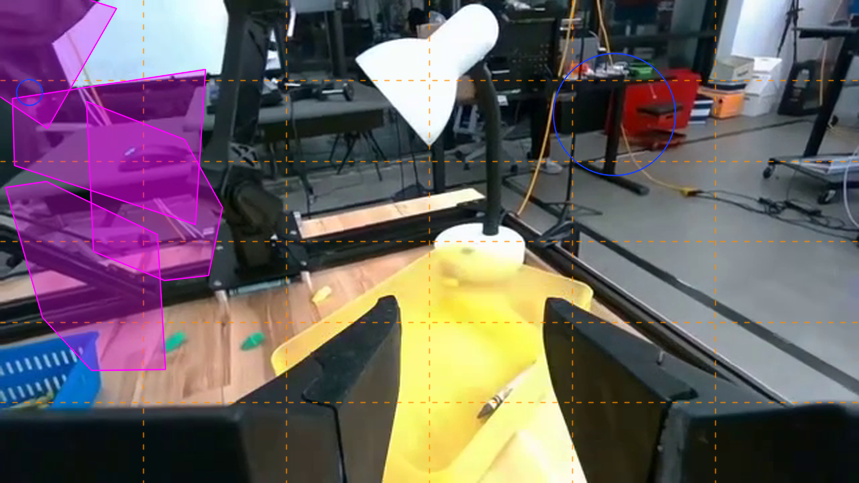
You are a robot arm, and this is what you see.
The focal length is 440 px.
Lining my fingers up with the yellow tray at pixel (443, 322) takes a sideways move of 0.5 centimeters to the left.
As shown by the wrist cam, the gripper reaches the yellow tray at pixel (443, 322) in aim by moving down.
